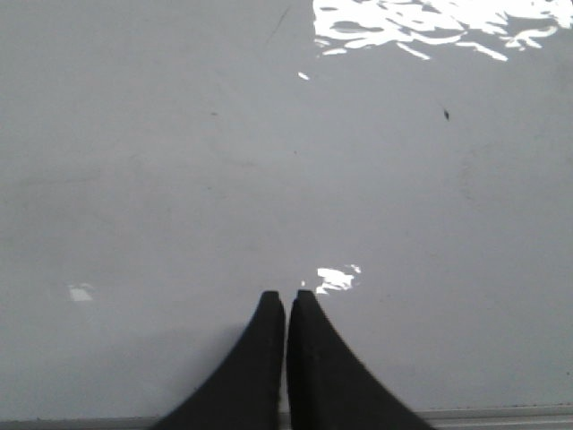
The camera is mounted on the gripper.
Q: How far do you reckon the spot at pixel (x=19, y=361) is from the spot at pixel (x=271, y=15) in mm? Just the number.
A: 141
Q: Can you tell how far the spot at pixel (x=477, y=202) is from the camera in mm? Just the number.
A: 148
Q: How far away from the viewer does the spot at pixel (x=271, y=15) sit in mm? Just the number.
A: 153
Q: How far is the spot at pixel (x=334, y=252) away from the spot at pixel (x=477, y=202) in mm? Just the number.
A: 50
Q: In three-dimensional space, how far apart are the spot at pixel (x=375, y=270) and the spot at pixel (x=237, y=288) in mm? Just the number.
A: 46
Q: How much distance separates the camera from the spot at pixel (x=375, y=270) in mm? Just the number.
A: 146
Q: Is distance camera to the spot at pixel (x=19, y=361) smaller than 68 millimetres?
A: No
